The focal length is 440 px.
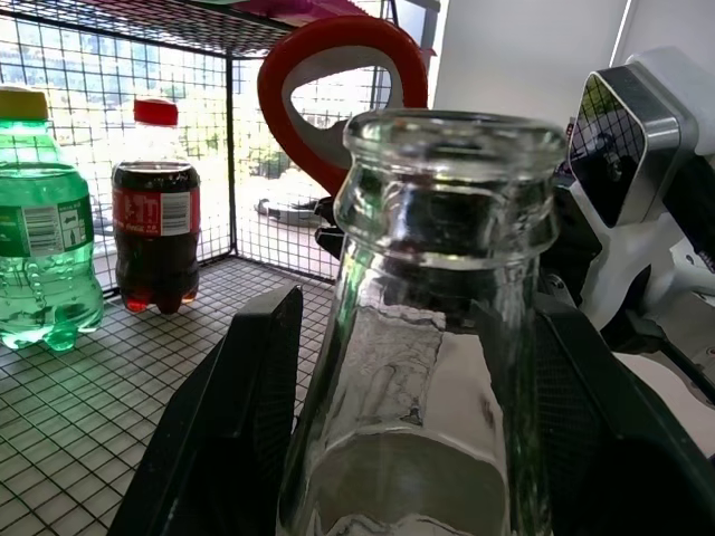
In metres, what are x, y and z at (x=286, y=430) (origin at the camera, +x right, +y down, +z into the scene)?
(-0.012, 0.029, 0.077)

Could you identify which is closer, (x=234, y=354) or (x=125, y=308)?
(x=234, y=354)

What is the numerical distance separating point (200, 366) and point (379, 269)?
0.03m

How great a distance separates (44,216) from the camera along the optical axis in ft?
0.84

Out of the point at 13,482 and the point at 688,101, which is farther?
the point at 13,482

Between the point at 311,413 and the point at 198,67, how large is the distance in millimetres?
424

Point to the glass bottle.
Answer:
(437, 334)

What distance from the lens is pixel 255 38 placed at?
1.068ft

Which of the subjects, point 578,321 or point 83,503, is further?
point 83,503

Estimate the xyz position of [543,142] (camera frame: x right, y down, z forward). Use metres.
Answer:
(0.027, -0.018, 0.065)

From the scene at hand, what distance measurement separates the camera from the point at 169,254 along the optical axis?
338 millimetres

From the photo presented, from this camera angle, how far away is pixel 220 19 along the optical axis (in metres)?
0.25

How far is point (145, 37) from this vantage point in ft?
1.17

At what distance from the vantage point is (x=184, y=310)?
14.44 inches

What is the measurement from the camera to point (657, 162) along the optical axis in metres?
0.12

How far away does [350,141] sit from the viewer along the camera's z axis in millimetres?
71

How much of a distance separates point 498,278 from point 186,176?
0.30 m
